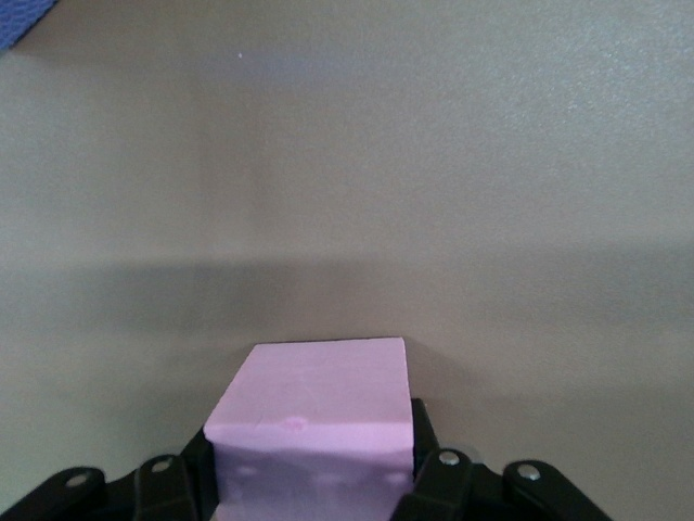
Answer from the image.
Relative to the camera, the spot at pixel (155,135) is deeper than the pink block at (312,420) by 5.7 cm.
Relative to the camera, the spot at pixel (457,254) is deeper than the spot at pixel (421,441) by 4.0 cm.
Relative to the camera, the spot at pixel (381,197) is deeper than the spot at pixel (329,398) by 3.9 cm.
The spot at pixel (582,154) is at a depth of 15.0 cm.
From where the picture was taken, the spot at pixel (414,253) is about 16.5 cm away.
